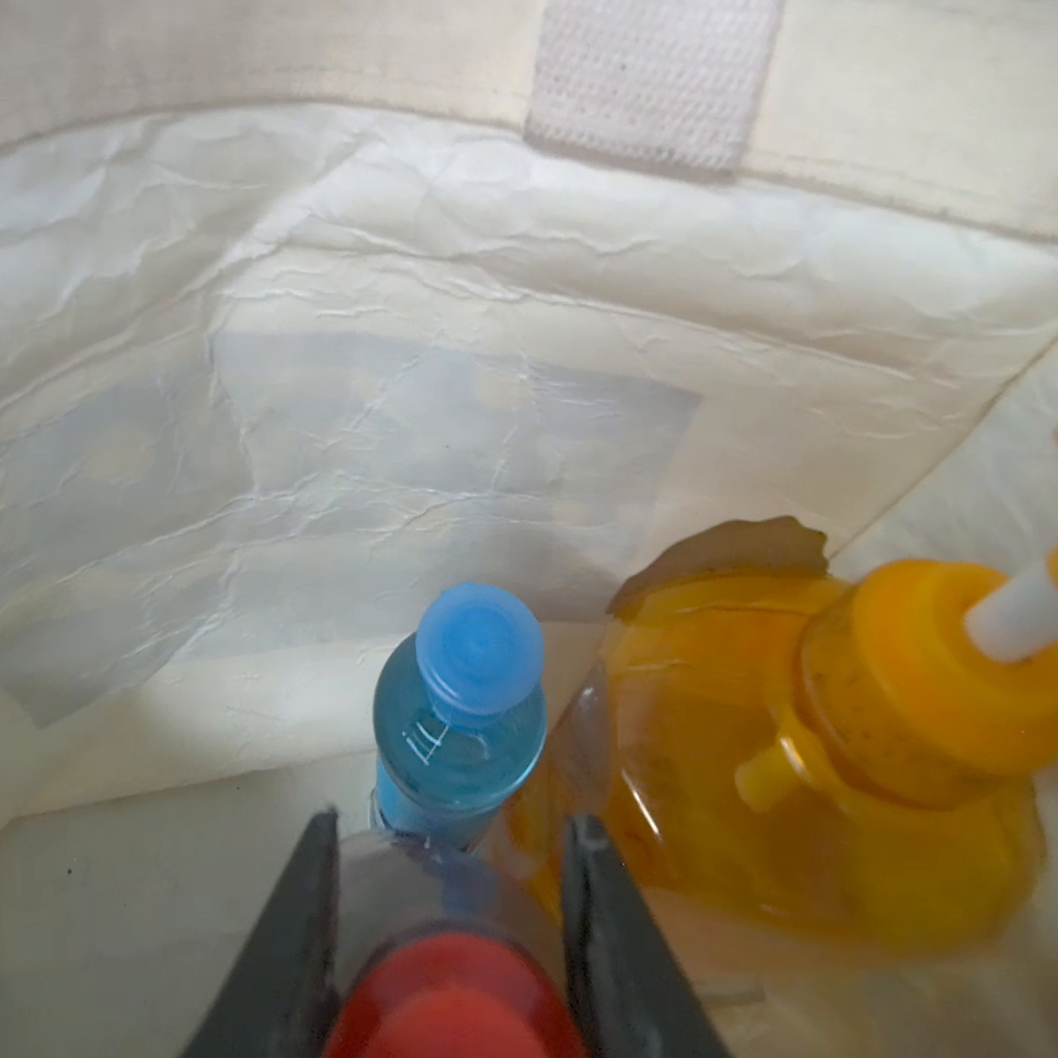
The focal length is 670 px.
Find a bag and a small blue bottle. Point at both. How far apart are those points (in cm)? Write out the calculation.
Bag: at (171, 285), depth ~ 15.1 cm
Small blue bottle: at (458, 689), depth ~ 16.1 cm
Offset across the image ~ 10.9 cm
Depth offset = 16.1 - 15.1 = 1.0 cm
Distance = sqrt(offset across the image**2 + depth offset**2) = sqrt(10.9**2 + 1.0**2) = 10.9 cm
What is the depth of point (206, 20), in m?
0.12
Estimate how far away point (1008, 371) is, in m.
0.14
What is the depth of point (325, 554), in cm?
24.3
